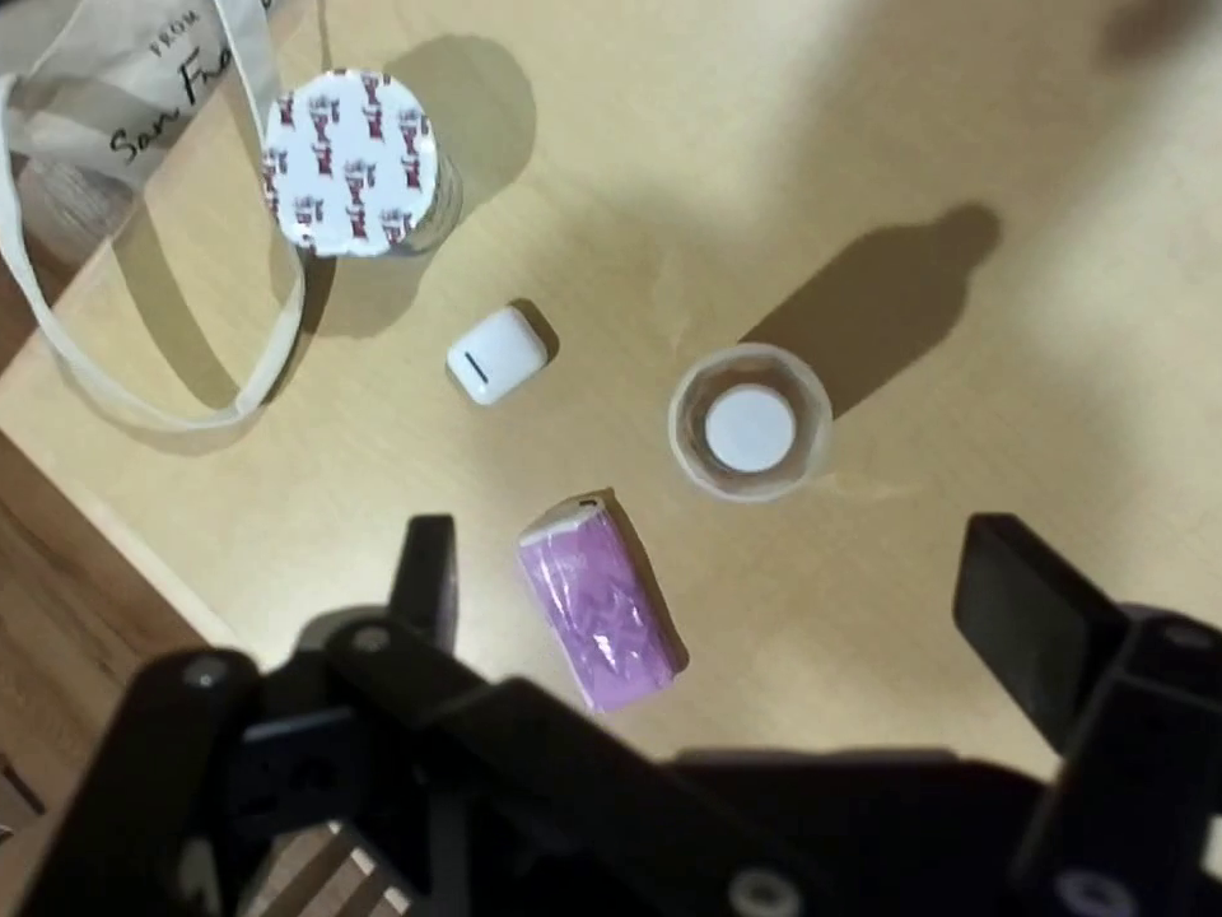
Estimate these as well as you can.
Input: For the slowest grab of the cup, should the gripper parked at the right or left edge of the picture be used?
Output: right
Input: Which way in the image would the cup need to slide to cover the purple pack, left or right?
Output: right
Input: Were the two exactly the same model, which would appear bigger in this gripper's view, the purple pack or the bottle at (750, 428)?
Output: the bottle
